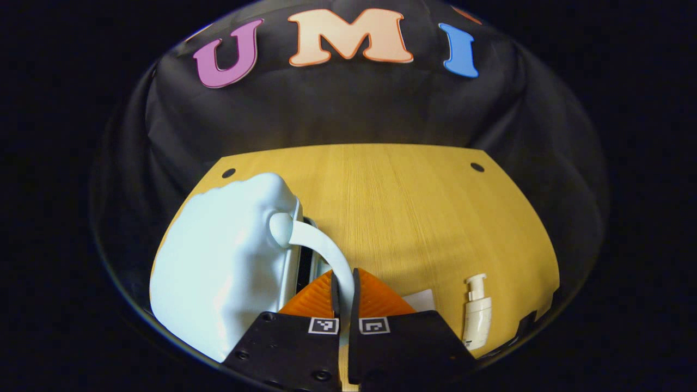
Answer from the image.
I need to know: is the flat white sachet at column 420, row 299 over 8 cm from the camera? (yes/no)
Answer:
Yes
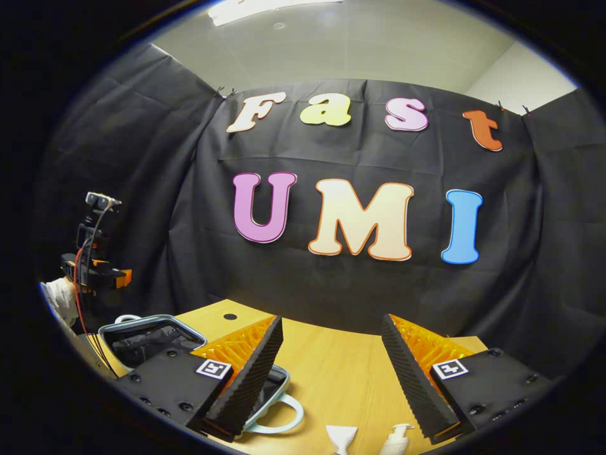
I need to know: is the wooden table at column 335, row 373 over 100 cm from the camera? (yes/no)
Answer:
No
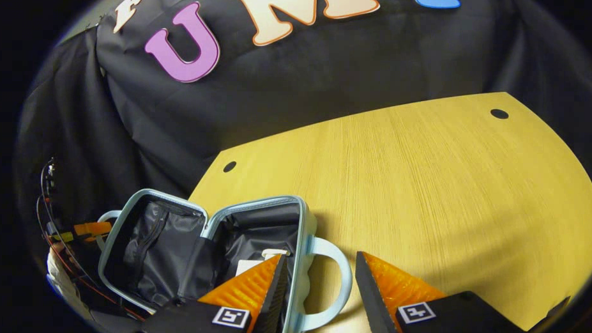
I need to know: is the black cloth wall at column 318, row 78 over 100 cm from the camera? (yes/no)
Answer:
No
